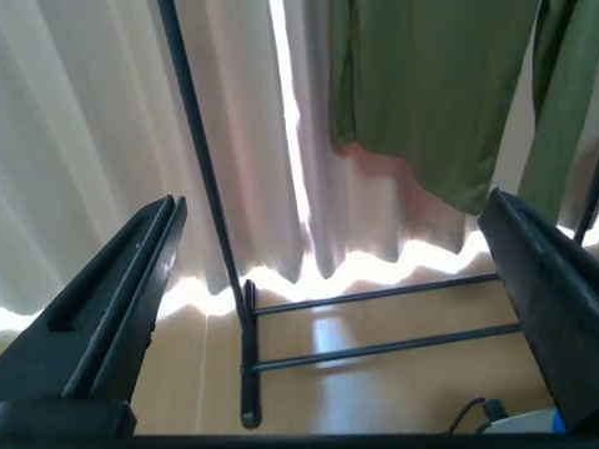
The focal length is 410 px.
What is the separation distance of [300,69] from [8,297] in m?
0.913

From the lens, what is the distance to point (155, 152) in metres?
0.853

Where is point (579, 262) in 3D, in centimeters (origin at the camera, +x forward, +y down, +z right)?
(12.0, 1.1, 8.3)

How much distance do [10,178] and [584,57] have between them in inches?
38.38

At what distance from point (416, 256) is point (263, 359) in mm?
477

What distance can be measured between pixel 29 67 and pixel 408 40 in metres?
0.659

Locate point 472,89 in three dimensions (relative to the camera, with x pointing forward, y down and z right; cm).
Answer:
(55.6, -18.6, 23.6)

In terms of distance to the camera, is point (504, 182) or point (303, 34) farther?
point (504, 182)

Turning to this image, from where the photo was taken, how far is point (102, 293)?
11.4cm

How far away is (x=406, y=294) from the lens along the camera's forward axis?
1029 millimetres

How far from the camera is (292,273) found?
3.459 feet

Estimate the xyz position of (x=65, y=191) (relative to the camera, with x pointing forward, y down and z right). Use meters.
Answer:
(0.885, -0.073, -0.508)

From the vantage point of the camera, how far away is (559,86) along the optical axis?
451mm

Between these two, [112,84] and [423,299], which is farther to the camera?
[423,299]

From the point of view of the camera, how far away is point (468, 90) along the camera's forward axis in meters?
0.562

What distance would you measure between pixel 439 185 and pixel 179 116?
499mm

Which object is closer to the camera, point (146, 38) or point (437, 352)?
point (146, 38)

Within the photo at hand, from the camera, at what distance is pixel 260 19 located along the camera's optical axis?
0.709 meters

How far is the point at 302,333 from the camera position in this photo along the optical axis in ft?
3.195

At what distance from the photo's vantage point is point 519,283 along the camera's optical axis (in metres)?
0.137

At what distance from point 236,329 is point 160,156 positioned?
0.445 meters
